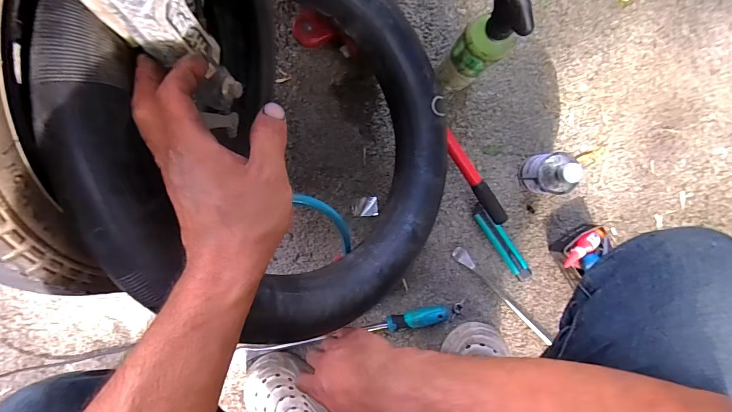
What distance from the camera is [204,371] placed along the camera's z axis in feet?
0.765

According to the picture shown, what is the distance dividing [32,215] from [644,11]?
2.803 ft

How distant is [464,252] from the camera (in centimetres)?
65.6

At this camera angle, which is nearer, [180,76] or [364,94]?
[180,76]

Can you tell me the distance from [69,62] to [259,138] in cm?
13.9

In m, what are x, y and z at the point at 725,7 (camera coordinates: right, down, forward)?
(0.606, -0.334, 0.636)

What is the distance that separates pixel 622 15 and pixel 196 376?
0.791 m

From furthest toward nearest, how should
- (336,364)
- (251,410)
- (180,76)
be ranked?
(251,410) > (336,364) > (180,76)

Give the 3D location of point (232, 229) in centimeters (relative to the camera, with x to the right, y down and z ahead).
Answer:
(-8.3, 1.5, 23.4)

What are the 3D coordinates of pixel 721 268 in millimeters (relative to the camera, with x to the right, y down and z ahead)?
(296, 52, 315)

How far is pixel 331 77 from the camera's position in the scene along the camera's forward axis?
62.4 cm

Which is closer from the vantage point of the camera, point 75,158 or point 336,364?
point 75,158

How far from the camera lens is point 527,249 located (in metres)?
0.664

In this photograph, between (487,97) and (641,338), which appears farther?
(487,97)

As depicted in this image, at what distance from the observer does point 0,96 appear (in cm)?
22.2

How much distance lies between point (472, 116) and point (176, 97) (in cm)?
51.0

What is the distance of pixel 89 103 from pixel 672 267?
19.04 inches

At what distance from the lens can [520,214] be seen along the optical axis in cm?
65.9

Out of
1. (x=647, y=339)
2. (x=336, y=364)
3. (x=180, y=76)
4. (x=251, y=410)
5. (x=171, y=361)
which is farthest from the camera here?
(x=251, y=410)

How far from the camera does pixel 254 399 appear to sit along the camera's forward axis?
60.7 centimetres

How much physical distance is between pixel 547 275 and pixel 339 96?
1.572 feet

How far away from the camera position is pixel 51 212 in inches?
10.49

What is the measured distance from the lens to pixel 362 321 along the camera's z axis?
656 millimetres
